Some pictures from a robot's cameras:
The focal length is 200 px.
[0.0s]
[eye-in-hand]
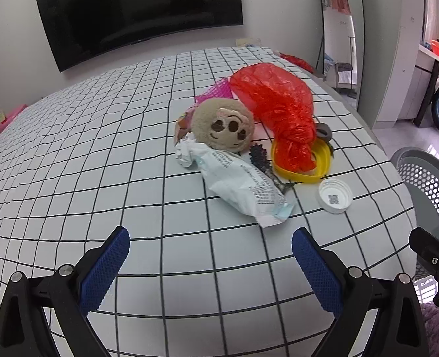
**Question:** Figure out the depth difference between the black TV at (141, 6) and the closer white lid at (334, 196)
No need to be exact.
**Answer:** 0.68 m

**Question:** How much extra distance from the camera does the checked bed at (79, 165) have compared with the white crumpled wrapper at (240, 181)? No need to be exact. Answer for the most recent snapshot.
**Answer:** 0.10 m

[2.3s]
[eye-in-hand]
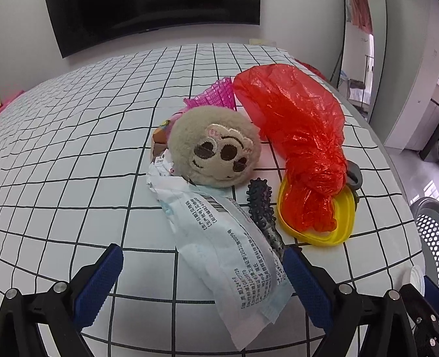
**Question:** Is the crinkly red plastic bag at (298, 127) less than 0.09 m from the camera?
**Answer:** no

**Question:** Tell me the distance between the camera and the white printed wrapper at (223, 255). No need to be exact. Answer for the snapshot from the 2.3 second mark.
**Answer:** 0.10 m

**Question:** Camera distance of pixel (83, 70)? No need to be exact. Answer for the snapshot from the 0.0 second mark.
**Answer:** 1.14 m

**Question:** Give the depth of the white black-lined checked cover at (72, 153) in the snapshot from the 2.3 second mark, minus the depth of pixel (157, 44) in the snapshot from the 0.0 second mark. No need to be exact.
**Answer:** -0.93 m

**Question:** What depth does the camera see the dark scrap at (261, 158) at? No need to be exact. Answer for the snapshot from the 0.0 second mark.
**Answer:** 0.22 m

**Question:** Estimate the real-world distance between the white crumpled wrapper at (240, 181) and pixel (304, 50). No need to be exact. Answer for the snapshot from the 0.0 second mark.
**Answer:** 1.62 m

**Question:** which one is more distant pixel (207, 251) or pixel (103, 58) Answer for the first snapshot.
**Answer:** pixel (103, 58)

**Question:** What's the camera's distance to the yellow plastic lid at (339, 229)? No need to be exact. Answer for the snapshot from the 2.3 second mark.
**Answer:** 0.14 m

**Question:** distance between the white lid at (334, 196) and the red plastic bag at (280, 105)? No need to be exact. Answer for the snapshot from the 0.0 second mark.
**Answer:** 0.12 m

